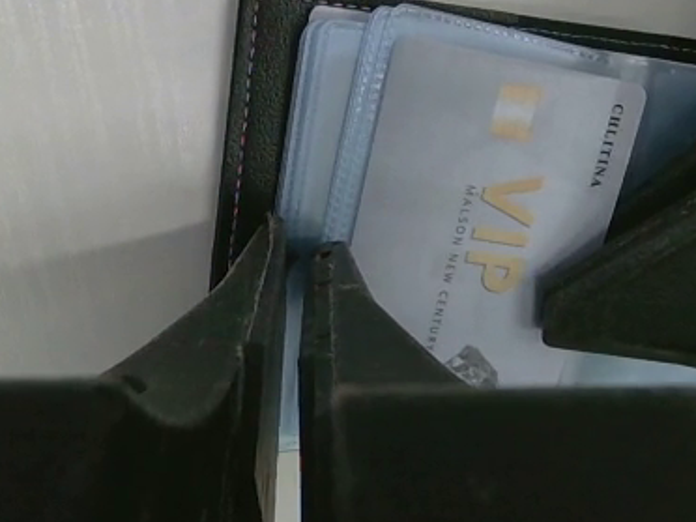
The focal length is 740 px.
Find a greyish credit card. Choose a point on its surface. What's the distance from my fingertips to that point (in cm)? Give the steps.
Where the fingertips would meet: at (312, 258), depth: about 14.9 cm
Greyish credit card: at (498, 161), depth: about 15.3 cm
Ahead = object depth - fingertip depth = 15.3 - 14.9 = 0.4 cm
Right of the fingertips: about 3.9 cm
Down from the fingertips: about -2.0 cm
Distance = sqrt(ahead^2 + right^2 + down^2) = sqrt(0.4^2 + 3.9^2 + (-2.0)^2) = 4.4 cm
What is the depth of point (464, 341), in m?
0.17
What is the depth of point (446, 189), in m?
0.15
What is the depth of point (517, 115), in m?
0.15
